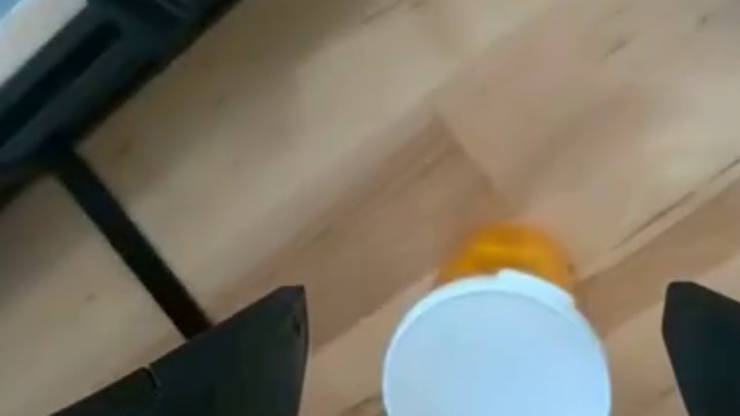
1. what sideways move puts the gripper in line with the upright orange bottle?
3 mm to the right
2. What is the depth gap between the gripper fingertips and the upright orange bottle, along the approach direction only?
10 mm
